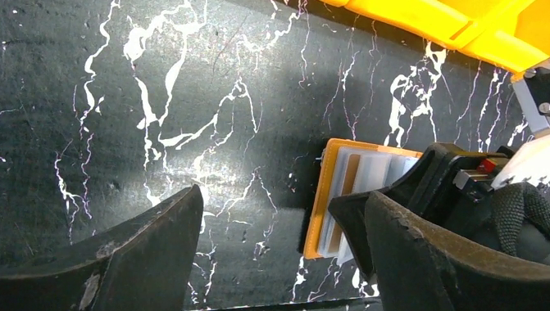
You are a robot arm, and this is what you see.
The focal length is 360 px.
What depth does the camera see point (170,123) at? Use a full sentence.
The z-distance from the camera to point (170,123) is 23.8 cm.
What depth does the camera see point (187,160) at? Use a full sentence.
The z-distance from the camera to point (187,160) is 24.7 cm.
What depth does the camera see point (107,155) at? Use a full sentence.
The z-distance from the camera to point (107,155) is 22.6 cm.
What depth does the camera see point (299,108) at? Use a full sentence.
The z-distance from the camera to point (299,108) is 27.6 cm.
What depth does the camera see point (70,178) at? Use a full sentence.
The z-distance from the camera to point (70,178) is 21.9 cm.
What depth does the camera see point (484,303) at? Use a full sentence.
The z-distance from the camera to point (484,303) is 5.9 cm.
